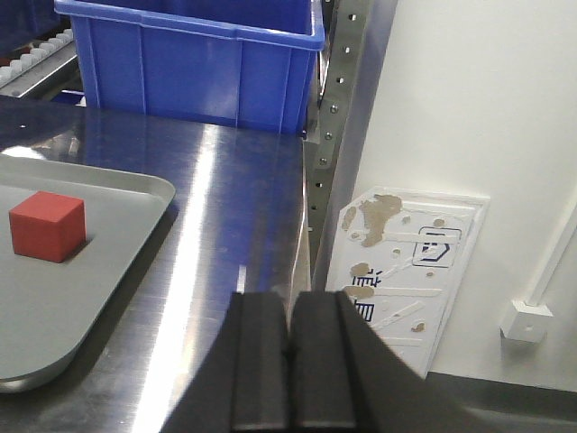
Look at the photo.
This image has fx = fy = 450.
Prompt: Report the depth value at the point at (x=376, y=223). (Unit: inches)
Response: about 36.1 in

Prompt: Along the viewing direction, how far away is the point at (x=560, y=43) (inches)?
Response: about 30.2 in

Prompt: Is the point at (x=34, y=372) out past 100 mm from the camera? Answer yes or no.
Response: yes

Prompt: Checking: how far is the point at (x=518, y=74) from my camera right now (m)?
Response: about 0.794 m

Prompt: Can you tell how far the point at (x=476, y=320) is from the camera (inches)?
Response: about 40.9 in

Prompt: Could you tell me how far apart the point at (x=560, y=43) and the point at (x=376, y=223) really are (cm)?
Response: about 44.7 cm

